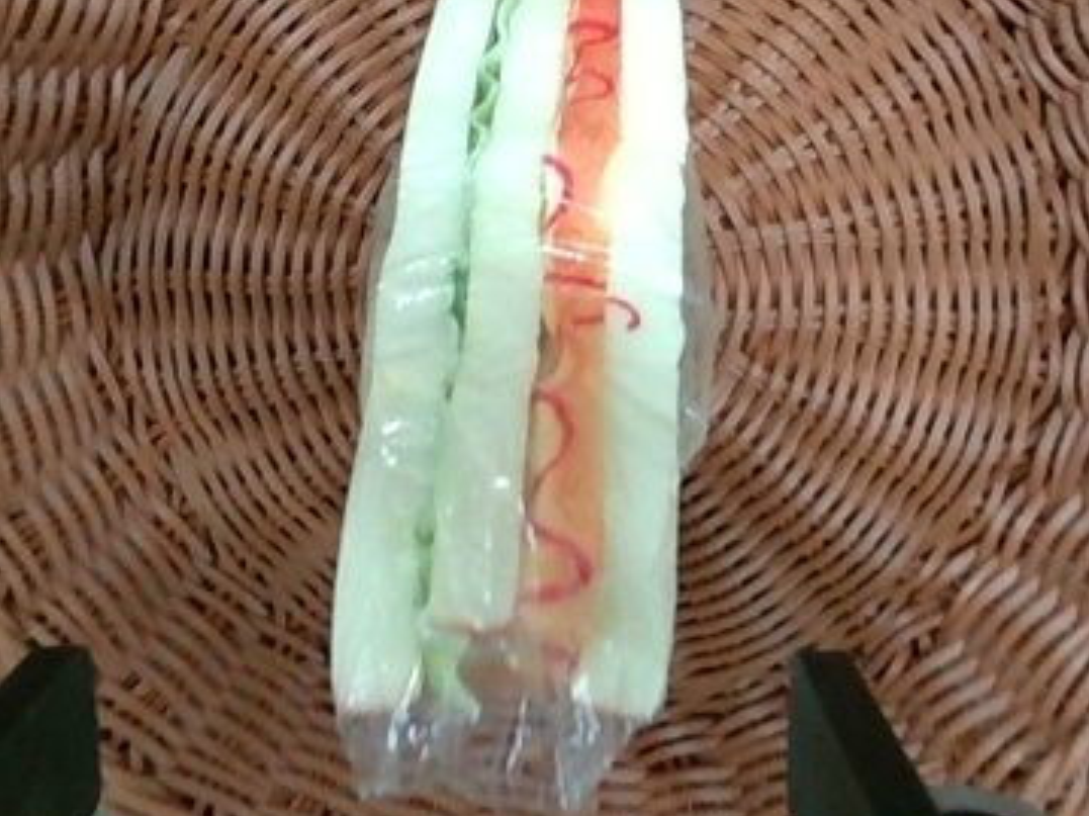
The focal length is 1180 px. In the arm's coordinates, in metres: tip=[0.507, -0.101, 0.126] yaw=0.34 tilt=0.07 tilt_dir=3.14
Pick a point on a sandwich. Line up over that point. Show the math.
Sandwich: at (526, 371)
Spot straight below the gripper: (451, 668)
Offset right in the picture ~ 0.009 m
Offset up in the picture ~ 0.038 m
Picture right, in the arm's axes = (cos(yaw), sin(yaw)) = (cos(0.34), sin(0.34)) = (0.943, 0.333)
Picture up, in the arm's axes = (-sin(yaw), cos(yaw)) = (-0.333, 0.943)
Move = offset right * picture right + offset up * picture up = 0.009 * (0.943, 0.333) + 0.038 * (-0.333, 0.943) = (-0.004, 0.039) m
New position = tip + move = (0.507, -0.101) + (-0.004, 0.039) = (0.503, -0.062) m
Distance to move = sqrt((-0.004)**2 + 0.039**2) = 0.039 m
Lined up to begin with (within 0.02 m)? 0.039 >= 0.02, so no
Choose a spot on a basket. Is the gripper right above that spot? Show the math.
Basket: at (1017, 156)
Spot straight below the gripper: (451, 668)
Offset right in the picture ~ 0.112 m
Offset up in the picture ~ 0.067 m
Picture right, in the arm's axes = (cos(yaw), sin(yaw)) = (cos(0.34), sin(0.34)) = (0.943, 0.333)
Picture up, in the arm's axes = (-sin(yaw), cos(yaw)) = (-0.333, 0.943)
Move = offset right * picture right + offset up * picture up = 0.112 * (0.943, 0.333) + 0.067 * (-0.333, 0.943) = (0.083, 0.100) m
New position = tip + move = (0.507, -0.101) + (0.083, 0.100) = (0.590, -0.001) m
Distance to move = sqrt(0.083**2 + 0.100**2) = 0.130 m
Lined up (within 0.02 m)? 0.130 >= 0.02, so no
